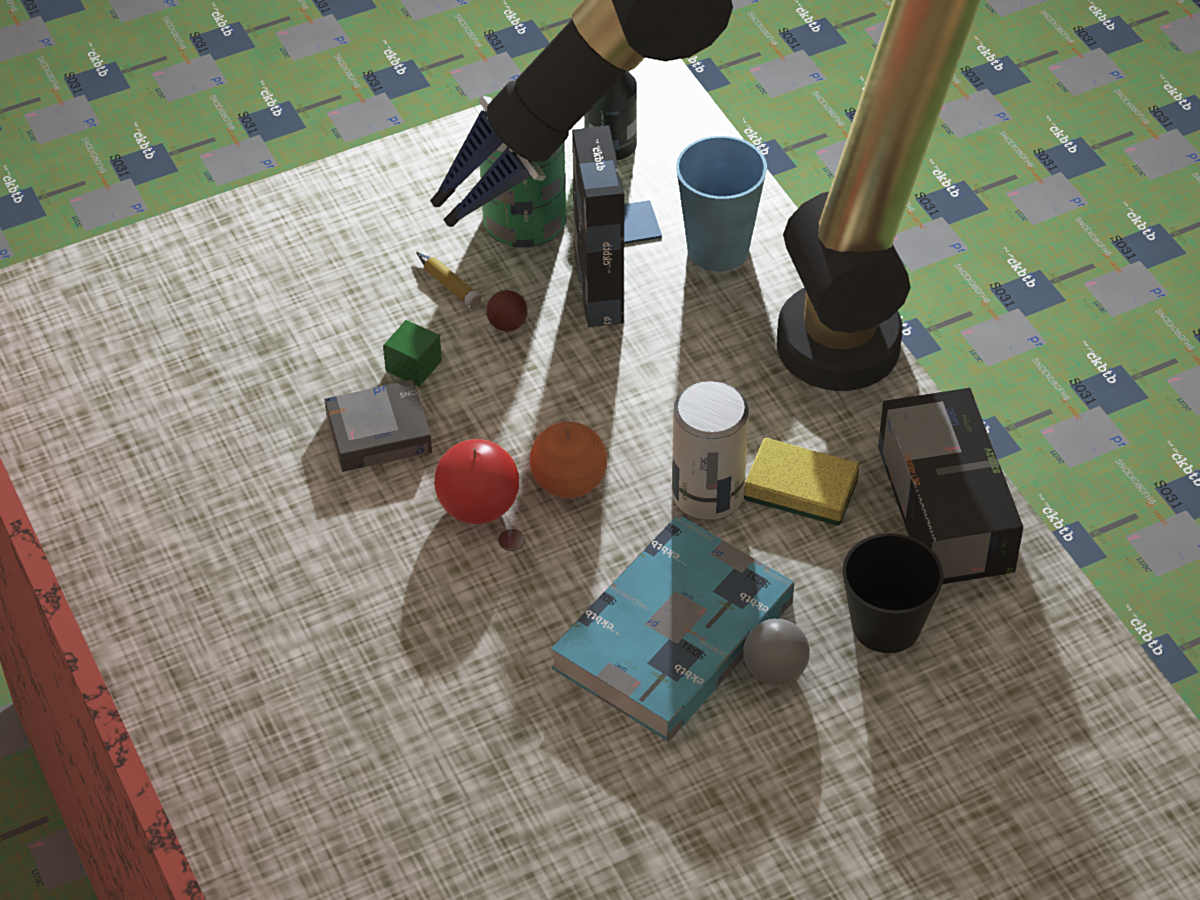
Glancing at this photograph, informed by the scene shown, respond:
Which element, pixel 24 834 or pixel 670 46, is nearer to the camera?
pixel 670 46

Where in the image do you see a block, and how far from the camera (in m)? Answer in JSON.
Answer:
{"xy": [412, 352], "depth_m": 2.459}

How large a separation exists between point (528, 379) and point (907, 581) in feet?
1.404

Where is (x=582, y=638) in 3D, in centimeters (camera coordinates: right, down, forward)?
(-1.5, 16.2, 225.6)

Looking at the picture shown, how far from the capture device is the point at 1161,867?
2.141 metres

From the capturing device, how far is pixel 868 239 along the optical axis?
2.357 metres

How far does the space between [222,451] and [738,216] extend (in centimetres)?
53.6

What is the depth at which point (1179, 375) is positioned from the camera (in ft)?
11.186

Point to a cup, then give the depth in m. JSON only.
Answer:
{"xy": [890, 590], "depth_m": 2.308}

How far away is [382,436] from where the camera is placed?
2.410m

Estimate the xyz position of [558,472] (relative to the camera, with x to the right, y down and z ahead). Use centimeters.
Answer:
(-3.7, 2.0, 235.0)

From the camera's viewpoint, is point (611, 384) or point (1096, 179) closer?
point (611, 384)

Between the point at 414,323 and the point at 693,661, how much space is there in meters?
0.462

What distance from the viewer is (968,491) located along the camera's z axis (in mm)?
2310

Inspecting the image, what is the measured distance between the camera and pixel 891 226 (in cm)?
235.6

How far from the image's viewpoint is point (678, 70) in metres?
2.767

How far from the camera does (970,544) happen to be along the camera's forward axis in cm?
229.0

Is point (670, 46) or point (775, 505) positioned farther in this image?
point (775, 505)

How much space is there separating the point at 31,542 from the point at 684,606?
1.825 feet
